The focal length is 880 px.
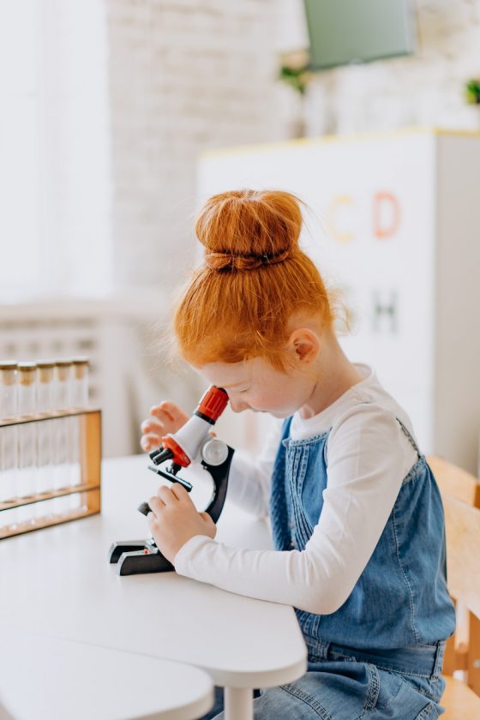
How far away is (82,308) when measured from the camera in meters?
3.66

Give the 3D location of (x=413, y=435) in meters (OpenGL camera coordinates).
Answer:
(0.26, -0.11, -1.31)

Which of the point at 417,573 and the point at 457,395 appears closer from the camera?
the point at 417,573

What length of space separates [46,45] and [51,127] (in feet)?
1.16

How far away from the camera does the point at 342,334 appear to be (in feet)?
4.73

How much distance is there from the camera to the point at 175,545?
1.17 m

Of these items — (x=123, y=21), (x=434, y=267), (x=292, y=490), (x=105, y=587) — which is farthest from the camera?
(x=123, y=21)

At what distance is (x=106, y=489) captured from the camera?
1592mm

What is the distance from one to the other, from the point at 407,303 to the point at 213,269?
1860 millimetres

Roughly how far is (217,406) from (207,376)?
0.05 metres

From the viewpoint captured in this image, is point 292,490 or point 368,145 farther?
point 368,145

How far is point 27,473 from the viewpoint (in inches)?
51.5

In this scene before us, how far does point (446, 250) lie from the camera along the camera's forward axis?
2.94 meters

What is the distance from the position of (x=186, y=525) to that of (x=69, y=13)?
3.22 m

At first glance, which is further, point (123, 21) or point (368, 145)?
point (123, 21)

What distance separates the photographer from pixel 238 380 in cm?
125

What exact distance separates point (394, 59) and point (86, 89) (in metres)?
1.33

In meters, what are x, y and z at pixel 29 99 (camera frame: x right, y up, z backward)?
(-0.92, 1.13, -3.85)

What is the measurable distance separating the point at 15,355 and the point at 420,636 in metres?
2.60

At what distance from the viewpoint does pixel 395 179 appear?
9.86 feet

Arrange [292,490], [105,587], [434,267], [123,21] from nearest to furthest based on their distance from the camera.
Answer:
[105,587]
[292,490]
[434,267]
[123,21]

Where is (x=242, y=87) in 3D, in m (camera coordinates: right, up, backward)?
(0.01, 1.28, -4.15)

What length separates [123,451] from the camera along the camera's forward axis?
3721mm
